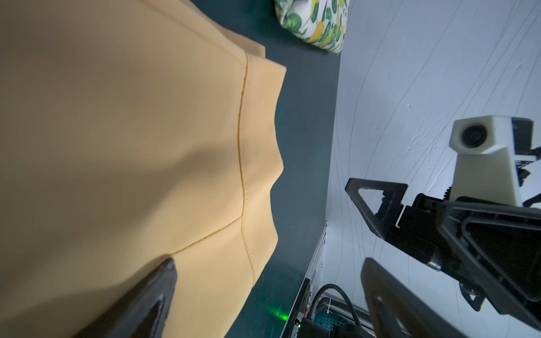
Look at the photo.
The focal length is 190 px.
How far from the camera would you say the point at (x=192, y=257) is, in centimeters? 10.2 centimeters
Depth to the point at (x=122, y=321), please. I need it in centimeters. 6.2 centimeters
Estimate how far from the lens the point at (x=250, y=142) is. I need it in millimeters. 135 millimeters
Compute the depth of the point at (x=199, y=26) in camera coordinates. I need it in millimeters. 87 millimeters
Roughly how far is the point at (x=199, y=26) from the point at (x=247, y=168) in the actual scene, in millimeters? 81 millimeters
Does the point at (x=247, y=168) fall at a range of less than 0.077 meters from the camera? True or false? False
